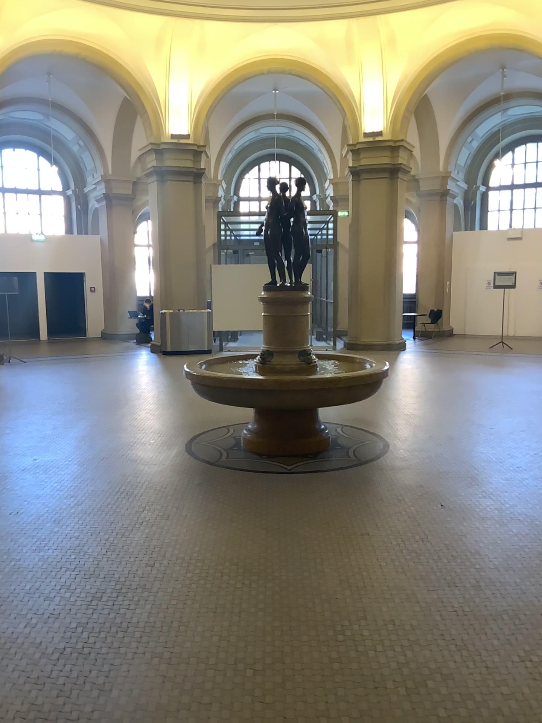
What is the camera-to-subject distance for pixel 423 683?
2330 millimetres

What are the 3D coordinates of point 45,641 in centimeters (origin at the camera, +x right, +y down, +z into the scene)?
(-98, 125, 261)

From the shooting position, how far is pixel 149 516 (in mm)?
3992

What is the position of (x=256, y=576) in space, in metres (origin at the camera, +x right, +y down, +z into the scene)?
(-0.07, 1.18, 3.18)

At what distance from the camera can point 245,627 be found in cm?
271

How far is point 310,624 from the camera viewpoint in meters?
2.73

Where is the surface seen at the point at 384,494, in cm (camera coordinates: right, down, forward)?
(84, 103, 439)

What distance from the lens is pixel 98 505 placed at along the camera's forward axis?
420 centimetres

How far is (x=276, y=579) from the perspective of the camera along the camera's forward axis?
3.15m

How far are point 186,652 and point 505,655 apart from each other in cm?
134

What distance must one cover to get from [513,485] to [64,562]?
3.18 meters

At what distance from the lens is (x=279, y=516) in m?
4.00

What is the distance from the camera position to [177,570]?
3246 millimetres

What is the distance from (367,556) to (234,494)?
1.31m

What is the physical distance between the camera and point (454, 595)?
2967 mm
